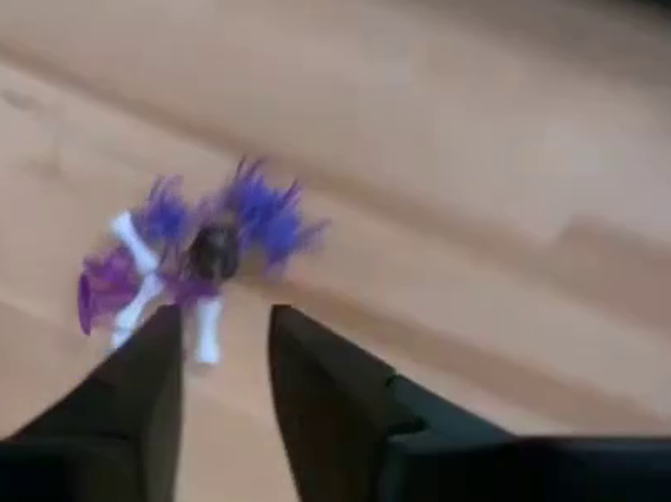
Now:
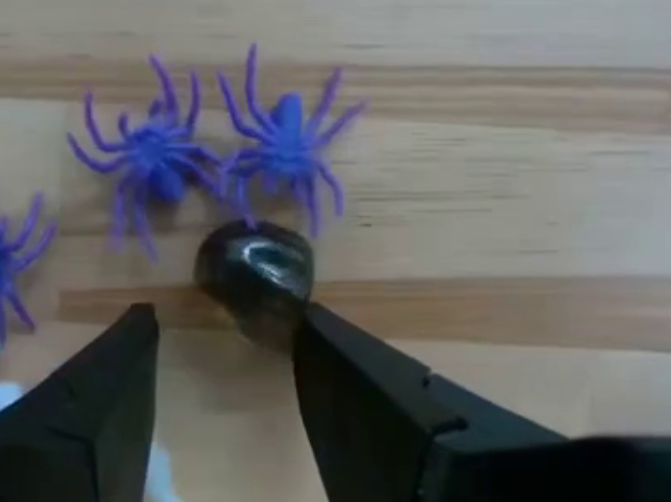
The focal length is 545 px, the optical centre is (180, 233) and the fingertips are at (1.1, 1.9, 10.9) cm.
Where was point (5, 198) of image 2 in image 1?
[190, 194]
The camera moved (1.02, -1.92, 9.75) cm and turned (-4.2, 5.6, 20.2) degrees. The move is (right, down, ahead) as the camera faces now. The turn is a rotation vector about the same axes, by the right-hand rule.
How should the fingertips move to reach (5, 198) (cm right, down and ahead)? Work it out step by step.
In image 1: (190, 194)
Lens distortion: small
With the camera's turn undone = (190, 194) rotated by (4.2, -5.6, -20.2) degrees = (116, 162)
Parallax in x = 116 − 5 = 111 px
Pixels from centre = 116 − 180 = -64 px
Depth = (focal length × move right − pixels from centre × move ahead) ÷ parallax = (545 × 1.02 − (-64) × 9.75) ÷ 111 = (555.9 − (-624)) ÷ 111 = 1179.9 ÷ 111 = 10.6 cm
Right of the camera = (x − centre x) × depth ÷ focal length = (5 − 180) × 10.6 ÷ 545 = -3.4 cm
Down from the camera = (y − centre y) × depth ÷ focal length = (198 − 233) × 10.6 ÷ 545 = -0.7 cm
Offset = (right, down, depth) − fingertips = (-3.4, -0.7, 10.6) − (1.1, 1.9, 10.9) = (-4.5, -2.6, -0.3) cm
Between the fingers? no
